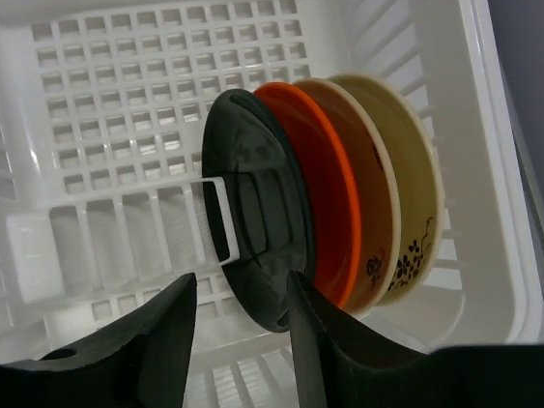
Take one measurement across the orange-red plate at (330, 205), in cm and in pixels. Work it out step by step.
Real span ≈ 11.2 cm
Opposite edges: (289, 84), (353, 289)
Apparent span = sqrt((353 - 289)^2 + (289 - 84)^2) = 215 px
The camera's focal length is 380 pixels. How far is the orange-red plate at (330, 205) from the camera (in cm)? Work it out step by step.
Depth = focal length * real span / apparent span = 380 * 11.2 / 215 = 19.8 cm
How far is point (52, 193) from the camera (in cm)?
28.2
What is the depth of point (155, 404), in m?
0.084
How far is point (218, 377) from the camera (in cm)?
27.9
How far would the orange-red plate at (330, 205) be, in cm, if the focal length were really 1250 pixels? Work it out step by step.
Depth = focal length * real span / apparent span = 1250 * 11.2 / 215 = 65.1 cm
